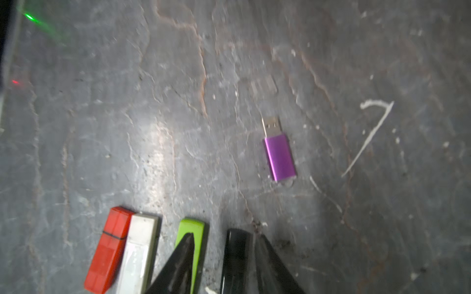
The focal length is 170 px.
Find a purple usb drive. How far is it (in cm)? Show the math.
Pixel: (277, 147)
Opposite edges: (269, 117), (284, 179)
Size in the image = sqrt((284 - 269)^2 + (179 - 117)^2) = 64 px
Real size ≈ 4.6 cm
Distance from the camera = focal length * real size / size in the image = 170 * 4.6 / 64 = 12.2 cm
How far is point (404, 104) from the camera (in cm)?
13.2
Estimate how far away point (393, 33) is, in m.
0.140
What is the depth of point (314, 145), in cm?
13.1
